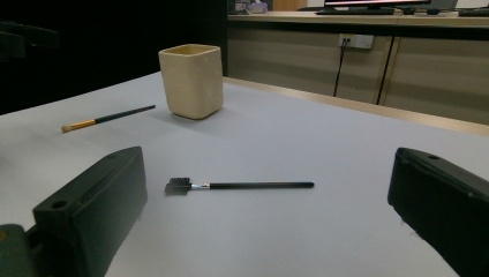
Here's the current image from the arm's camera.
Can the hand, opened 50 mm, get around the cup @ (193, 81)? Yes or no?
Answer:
no
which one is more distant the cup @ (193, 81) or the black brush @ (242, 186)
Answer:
cup
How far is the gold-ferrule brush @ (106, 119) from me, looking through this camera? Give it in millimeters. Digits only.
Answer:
440
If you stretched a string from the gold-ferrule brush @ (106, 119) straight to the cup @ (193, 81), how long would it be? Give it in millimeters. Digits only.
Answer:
180
